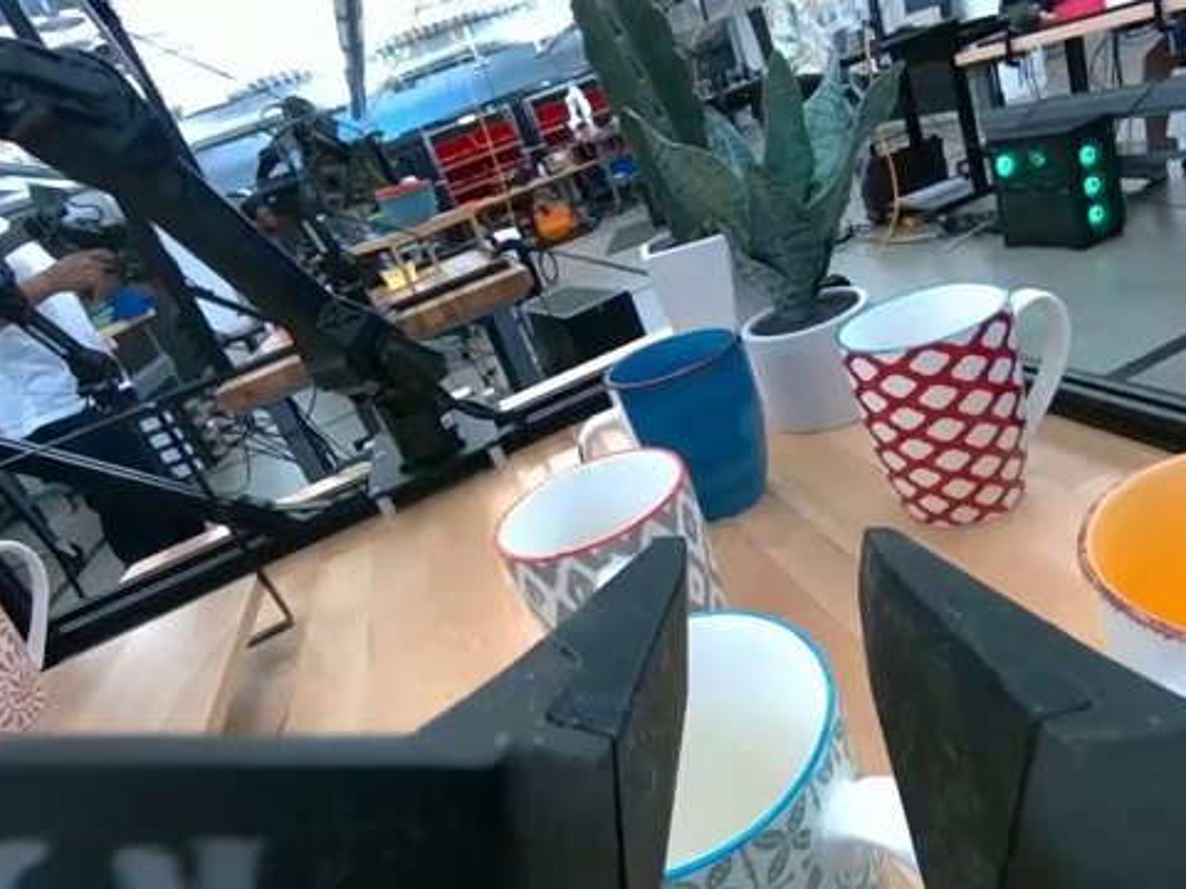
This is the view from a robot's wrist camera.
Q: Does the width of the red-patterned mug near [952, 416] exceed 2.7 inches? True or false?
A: true
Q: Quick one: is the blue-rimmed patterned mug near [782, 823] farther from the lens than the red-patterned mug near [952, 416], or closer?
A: closer
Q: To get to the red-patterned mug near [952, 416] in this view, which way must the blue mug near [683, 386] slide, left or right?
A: right
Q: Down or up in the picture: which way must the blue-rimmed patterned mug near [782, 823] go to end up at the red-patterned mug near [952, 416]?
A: up
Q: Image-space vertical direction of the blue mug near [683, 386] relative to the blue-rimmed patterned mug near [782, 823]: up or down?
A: up
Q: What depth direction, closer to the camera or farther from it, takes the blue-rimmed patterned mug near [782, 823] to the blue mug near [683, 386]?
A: farther
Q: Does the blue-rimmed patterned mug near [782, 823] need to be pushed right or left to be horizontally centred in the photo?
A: left
